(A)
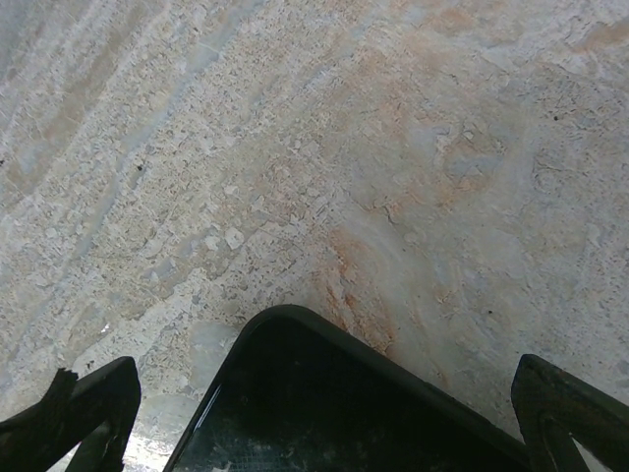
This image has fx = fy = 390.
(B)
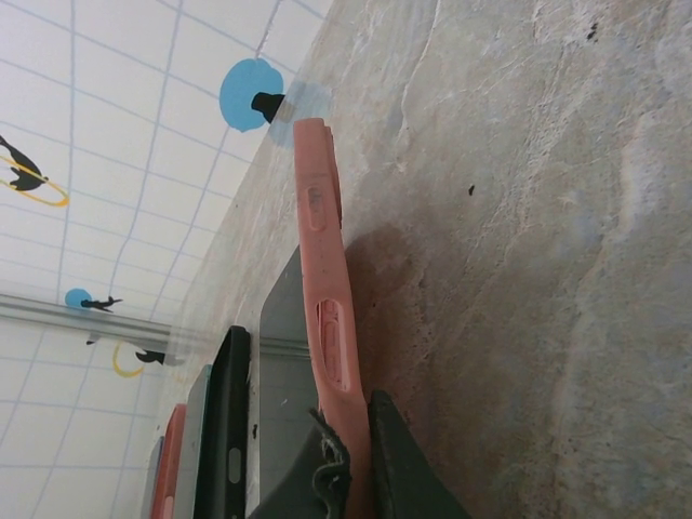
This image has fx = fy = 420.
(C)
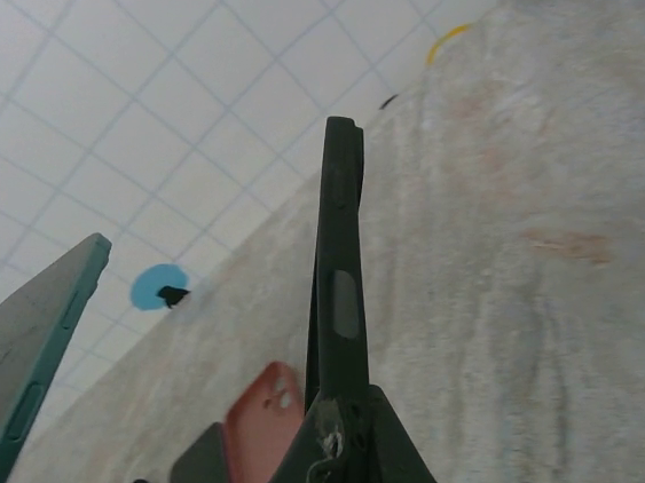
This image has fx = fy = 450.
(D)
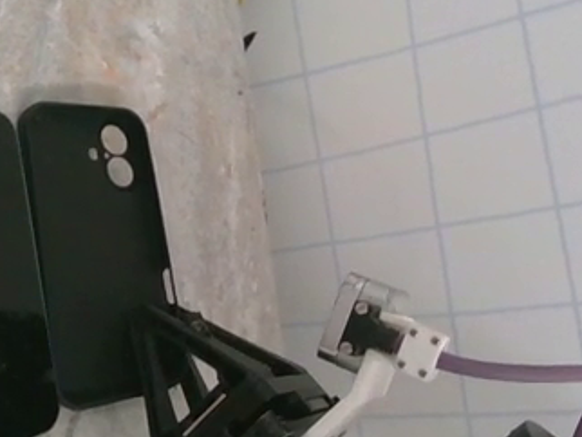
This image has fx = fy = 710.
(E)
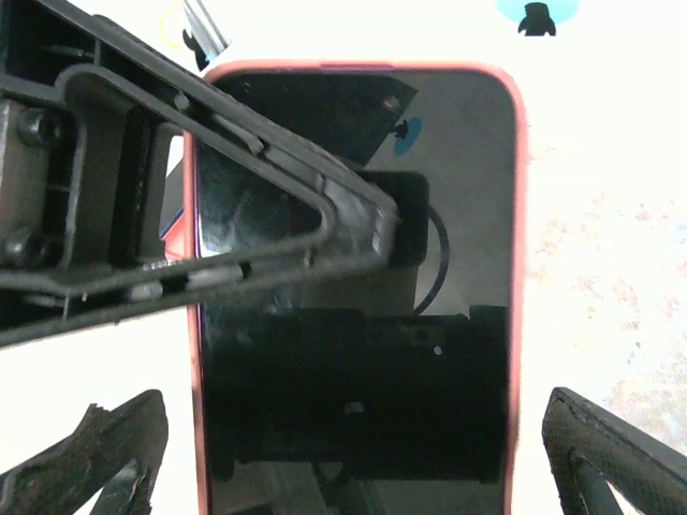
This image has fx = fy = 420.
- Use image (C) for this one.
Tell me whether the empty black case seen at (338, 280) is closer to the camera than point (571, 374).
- yes
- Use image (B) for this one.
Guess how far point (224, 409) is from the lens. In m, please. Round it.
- 0.28 m
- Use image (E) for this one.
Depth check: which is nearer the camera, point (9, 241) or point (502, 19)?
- point (9, 241)
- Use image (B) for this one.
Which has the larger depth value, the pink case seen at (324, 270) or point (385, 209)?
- point (385, 209)
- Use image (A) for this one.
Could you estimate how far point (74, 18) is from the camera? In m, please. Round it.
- 0.14 m
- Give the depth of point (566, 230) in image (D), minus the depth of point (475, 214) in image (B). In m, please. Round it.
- 0.41 m
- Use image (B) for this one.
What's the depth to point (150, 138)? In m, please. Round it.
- 0.48 m
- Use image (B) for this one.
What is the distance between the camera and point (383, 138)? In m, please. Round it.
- 0.19 m
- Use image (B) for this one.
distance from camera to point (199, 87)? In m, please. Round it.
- 0.43 m
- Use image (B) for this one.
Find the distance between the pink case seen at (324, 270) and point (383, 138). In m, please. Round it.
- 0.11 m
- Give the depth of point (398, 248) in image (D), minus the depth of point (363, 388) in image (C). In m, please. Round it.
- 0.50 m
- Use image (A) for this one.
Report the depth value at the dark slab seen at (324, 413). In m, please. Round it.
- 0.10 m
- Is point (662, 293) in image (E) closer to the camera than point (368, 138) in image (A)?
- no
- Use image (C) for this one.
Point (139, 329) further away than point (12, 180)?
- yes
